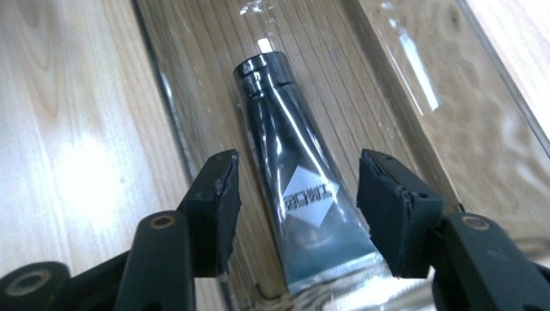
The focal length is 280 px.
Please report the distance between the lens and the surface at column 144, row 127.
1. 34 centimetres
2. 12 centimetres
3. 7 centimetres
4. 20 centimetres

4. 20 centimetres

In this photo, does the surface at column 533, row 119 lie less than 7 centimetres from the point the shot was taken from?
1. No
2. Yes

1. No

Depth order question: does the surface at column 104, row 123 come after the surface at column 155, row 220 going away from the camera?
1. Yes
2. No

1. Yes

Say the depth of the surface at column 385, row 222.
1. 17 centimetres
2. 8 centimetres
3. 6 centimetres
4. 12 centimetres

2. 8 centimetres

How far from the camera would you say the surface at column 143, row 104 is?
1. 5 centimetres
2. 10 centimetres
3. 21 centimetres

3. 21 centimetres

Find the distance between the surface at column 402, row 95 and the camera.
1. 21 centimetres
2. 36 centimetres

1. 21 centimetres

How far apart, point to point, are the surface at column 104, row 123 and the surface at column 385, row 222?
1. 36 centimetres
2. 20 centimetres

2. 20 centimetres

